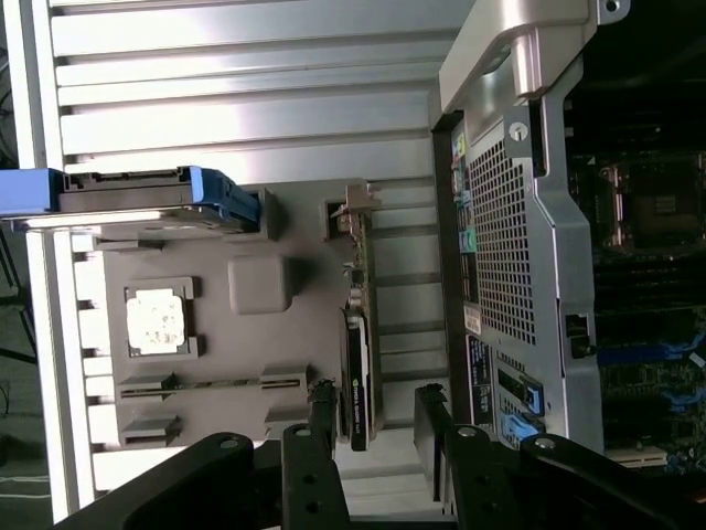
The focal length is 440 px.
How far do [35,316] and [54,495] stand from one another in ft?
0.498

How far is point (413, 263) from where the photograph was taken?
35.8 cm

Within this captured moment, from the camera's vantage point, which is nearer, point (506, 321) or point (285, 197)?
point (506, 321)

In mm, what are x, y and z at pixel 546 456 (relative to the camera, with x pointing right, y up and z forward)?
(44, -42, 97)

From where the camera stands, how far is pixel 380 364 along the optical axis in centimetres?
35.8

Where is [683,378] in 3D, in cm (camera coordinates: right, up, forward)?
(26.7, -8.7, 34.5)

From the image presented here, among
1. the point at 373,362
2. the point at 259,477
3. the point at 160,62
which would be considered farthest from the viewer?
the point at 160,62

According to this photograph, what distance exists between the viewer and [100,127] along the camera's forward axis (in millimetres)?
354

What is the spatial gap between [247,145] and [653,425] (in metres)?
0.400

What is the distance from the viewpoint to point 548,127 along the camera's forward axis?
203 millimetres

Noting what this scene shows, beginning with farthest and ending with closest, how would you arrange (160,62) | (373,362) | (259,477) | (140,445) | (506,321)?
(160,62) > (140,445) > (373,362) > (506,321) > (259,477)

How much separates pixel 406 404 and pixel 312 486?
291mm

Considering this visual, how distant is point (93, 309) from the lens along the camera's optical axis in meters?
0.360

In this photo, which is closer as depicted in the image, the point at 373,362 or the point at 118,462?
the point at 373,362

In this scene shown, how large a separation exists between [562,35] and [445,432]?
0.585 feet

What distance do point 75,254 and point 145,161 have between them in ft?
0.318

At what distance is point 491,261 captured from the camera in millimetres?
273

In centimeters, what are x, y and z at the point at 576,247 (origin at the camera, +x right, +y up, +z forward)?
(9.8, 1.0, 18.9)

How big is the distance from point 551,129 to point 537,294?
7.8 centimetres

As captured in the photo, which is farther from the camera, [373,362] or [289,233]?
[289,233]

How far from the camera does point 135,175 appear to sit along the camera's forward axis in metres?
0.199

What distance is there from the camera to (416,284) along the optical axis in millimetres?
359

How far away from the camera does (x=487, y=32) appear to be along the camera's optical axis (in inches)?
8.12
